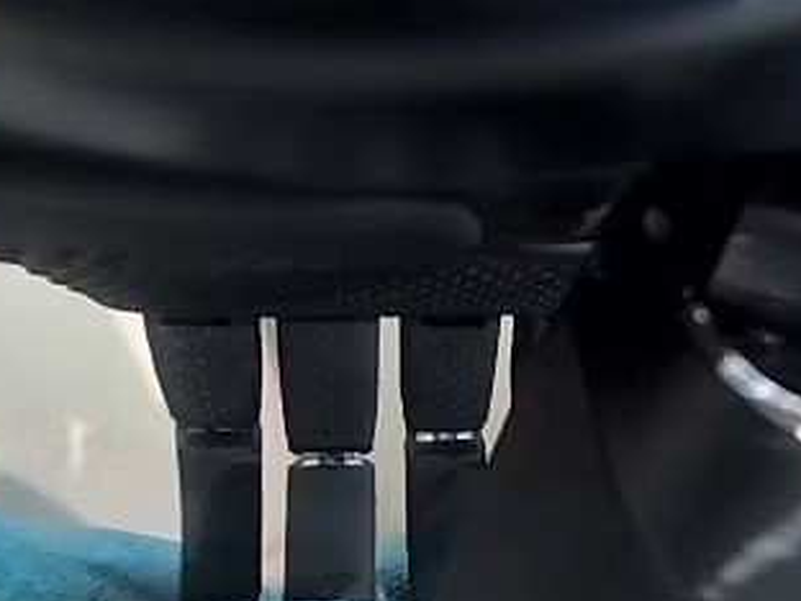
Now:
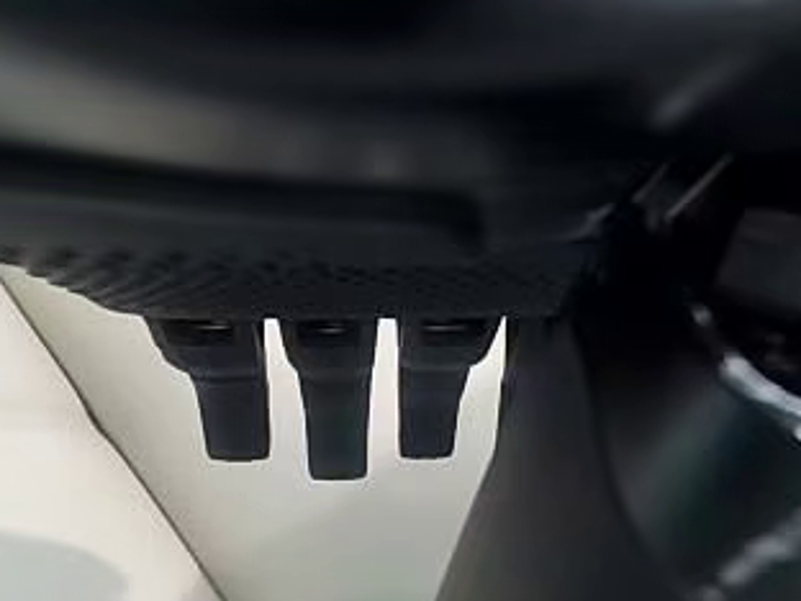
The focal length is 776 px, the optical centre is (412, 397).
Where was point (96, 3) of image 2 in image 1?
on the gripper
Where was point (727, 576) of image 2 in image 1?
on the gripper
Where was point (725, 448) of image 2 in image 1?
on the gripper
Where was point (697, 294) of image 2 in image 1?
on the gripper
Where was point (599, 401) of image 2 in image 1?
on the gripper
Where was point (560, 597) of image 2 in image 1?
on the gripper
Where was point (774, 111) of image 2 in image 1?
on the gripper
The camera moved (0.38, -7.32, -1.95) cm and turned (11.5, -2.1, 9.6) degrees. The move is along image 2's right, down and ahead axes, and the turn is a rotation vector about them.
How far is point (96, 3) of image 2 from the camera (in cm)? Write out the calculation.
Same point in image 1: it moves with the camera, so can't triangulate
Depth ≈ 4.6 cm
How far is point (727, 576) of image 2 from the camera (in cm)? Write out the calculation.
Same point in image 1: it moves with the camera, so can't triangulate
Depth ≈ 6.5 cm
